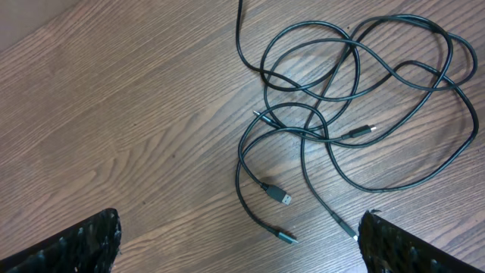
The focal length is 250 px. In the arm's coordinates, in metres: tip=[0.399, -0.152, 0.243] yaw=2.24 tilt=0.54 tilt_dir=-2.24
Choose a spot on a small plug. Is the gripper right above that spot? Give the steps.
Small plug: pixel (276, 193)
Going straight down, the gripper lands at: (267, 172)
Gap right in the picture ~ 0.013 m
Gap up in the picture ~ -0.027 m
Picture right, in the arm's axes = (cos(yaw), sin(yaw)) = (cos(2.24), sin(2.24)) = (-0.620, 0.784)
Picture up, in the arm's axes = (-sin(yaw), cos(yaw)) = (-0.784, -0.620)
Move = gap right * picture right + gap up * picture up = 0.013 * (-0.620, 0.784) + (-0.027) * (-0.784, -0.620) = (0.013, 0.027) m
Target = tip + move = (0.399, -0.152) + (0.013, 0.027) = (0.412, -0.125) m
Distance to move = sqrt(0.013**2 + 0.027**2) = 0.030 m
Lined up (within 0.02 m)? 0.030 >= 0.02, so no
